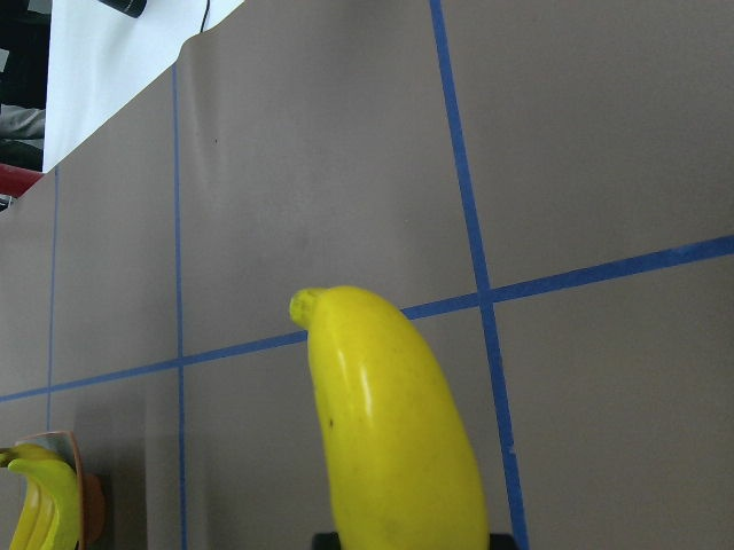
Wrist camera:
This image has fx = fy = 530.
How far is the surface at (24,408) away from the surface at (619,191), in meters? Number only.
=> 1.023
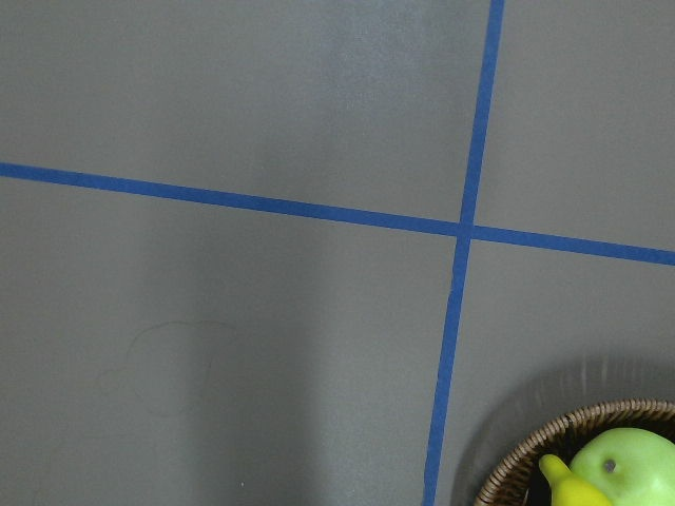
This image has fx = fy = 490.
How far is the surface at (595,372) away from the surface at (295,425), in meters? Number only.
=> 0.217
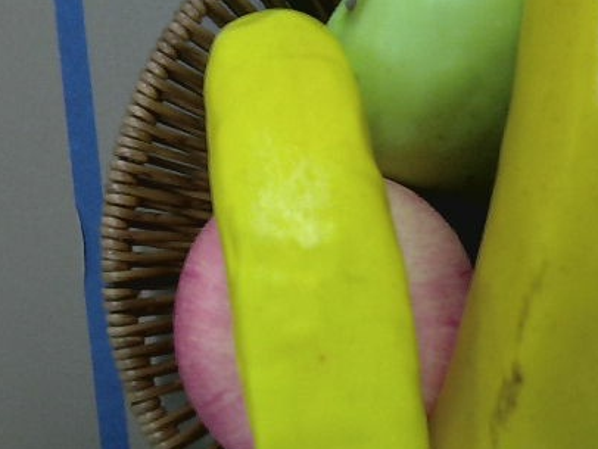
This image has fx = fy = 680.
How far is the surface at (2,96) away from the surface at (385,198), in meters? Number only.
=> 0.170
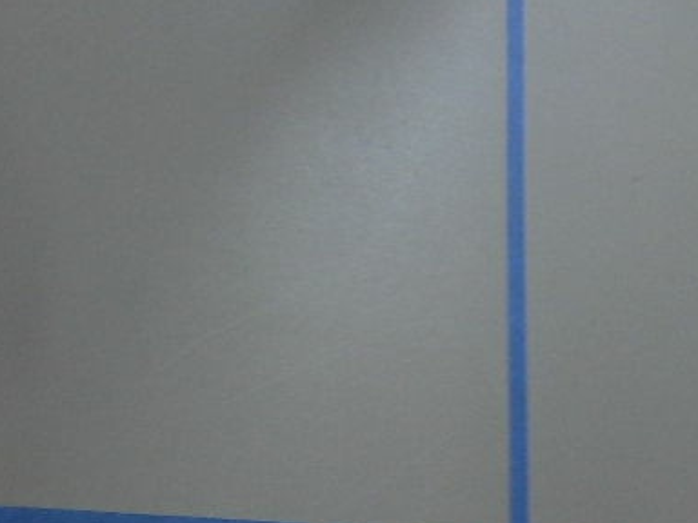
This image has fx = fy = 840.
How far is the surface at (386,206) away from the surface at (620,480), in meters? Number only.
=> 0.168
